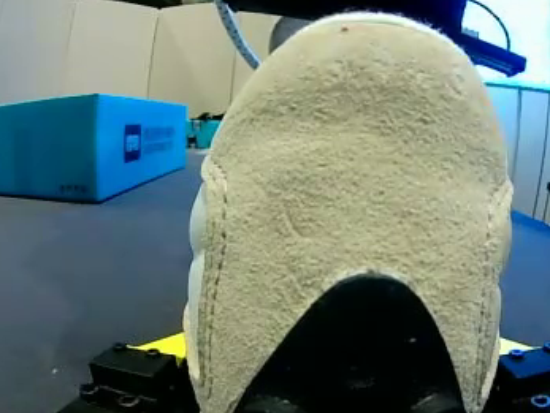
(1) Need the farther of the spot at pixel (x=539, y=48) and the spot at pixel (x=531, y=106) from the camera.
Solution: Farther: the spot at pixel (x=531, y=106)
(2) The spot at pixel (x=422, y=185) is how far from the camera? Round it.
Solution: It's about 5 cm away.
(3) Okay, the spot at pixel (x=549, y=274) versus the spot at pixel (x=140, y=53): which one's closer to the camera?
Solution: The nearer one is the spot at pixel (x=549, y=274).
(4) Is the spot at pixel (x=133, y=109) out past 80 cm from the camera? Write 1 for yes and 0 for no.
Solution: 0
